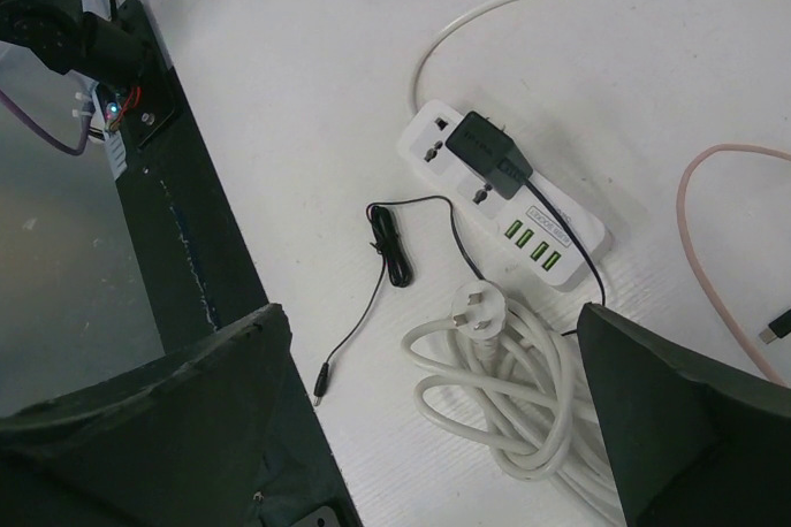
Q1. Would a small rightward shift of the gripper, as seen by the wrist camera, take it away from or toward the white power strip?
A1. toward

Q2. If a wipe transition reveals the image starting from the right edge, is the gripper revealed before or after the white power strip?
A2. after

